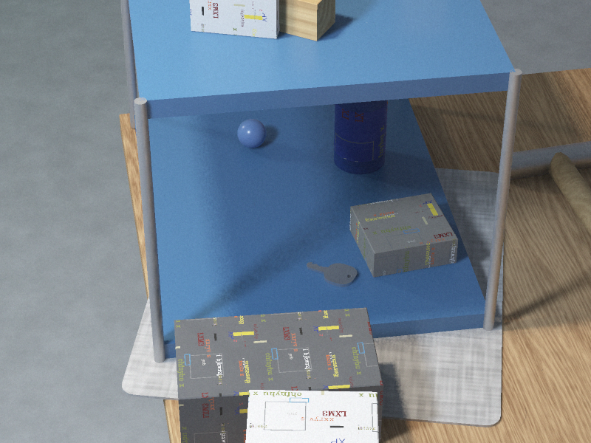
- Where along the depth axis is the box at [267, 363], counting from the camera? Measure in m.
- Approximately 1.16 metres.
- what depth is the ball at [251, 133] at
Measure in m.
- Approximately 1.47 metres.
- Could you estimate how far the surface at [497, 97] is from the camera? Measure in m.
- Approximately 1.60 metres.
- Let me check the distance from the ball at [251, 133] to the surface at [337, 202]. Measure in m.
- Approximately 0.12 metres.
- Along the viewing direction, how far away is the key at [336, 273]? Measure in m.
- Approximately 1.32 metres.
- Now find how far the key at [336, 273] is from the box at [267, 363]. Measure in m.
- Approximately 0.18 metres.
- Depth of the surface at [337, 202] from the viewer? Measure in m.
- Approximately 1.41 metres.
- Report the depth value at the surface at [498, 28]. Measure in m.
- Approximately 3.38 metres.
